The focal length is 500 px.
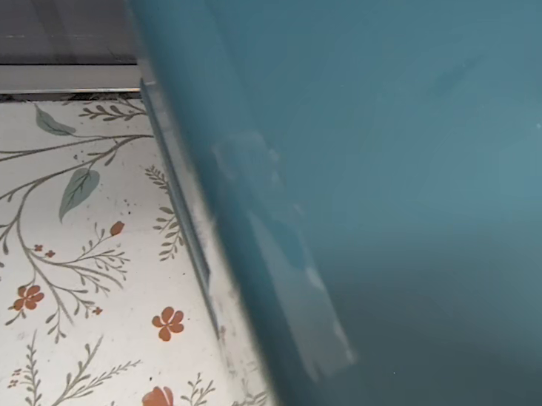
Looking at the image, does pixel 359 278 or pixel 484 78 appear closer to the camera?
pixel 359 278

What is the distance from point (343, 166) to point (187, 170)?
0.096ft

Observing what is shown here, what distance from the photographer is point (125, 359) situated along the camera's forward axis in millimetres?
307

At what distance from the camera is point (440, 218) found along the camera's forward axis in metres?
0.099

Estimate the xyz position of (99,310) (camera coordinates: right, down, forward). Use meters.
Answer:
(-0.086, 0.055, 0.317)

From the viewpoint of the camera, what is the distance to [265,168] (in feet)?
0.315

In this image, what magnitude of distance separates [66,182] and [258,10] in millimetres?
256

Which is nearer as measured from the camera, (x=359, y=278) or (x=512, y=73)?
(x=359, y=278)

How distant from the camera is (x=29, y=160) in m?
0.354

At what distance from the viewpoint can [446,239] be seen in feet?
0.319

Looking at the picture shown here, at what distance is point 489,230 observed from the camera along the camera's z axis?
0.099 metres

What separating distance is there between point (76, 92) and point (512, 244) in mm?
339

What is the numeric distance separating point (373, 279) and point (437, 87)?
0.049m

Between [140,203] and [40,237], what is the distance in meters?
0.052

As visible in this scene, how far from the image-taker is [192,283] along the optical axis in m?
0.323

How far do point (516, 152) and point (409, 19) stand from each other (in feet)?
0.139

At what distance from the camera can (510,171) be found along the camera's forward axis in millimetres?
105

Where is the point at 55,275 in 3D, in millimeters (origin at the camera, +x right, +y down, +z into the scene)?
(-110, 37, 326)

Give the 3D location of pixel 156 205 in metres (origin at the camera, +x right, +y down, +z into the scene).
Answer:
(-0.063, 0.001, 0.343)

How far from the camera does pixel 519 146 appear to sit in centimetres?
10.8
